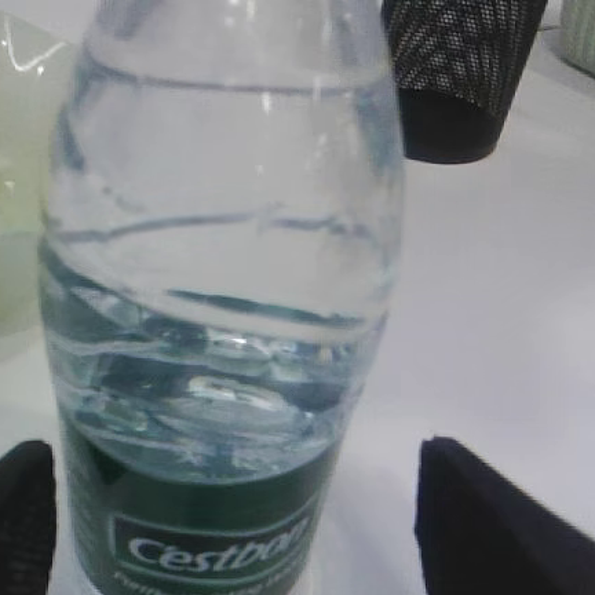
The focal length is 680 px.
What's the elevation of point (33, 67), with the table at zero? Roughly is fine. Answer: It's 2 inches up.
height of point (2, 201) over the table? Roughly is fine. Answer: It's 0 inches up.
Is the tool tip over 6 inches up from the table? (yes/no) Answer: no
